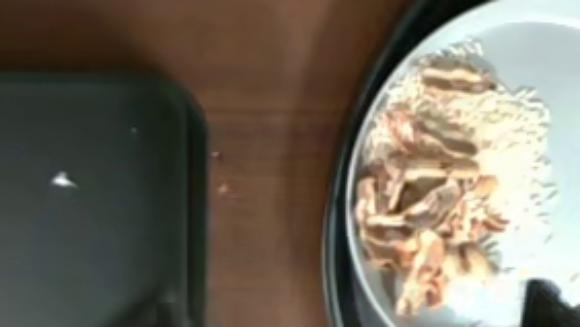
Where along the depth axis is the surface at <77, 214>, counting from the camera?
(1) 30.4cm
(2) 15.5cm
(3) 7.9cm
(1)
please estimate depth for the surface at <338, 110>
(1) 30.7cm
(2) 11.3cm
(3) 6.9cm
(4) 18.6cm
(1)
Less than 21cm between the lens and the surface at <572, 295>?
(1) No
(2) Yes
(1)
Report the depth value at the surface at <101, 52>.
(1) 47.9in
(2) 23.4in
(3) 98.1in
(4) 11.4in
(4)
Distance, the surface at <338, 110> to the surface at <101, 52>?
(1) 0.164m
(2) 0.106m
(2)
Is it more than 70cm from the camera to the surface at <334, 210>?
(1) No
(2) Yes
(1)
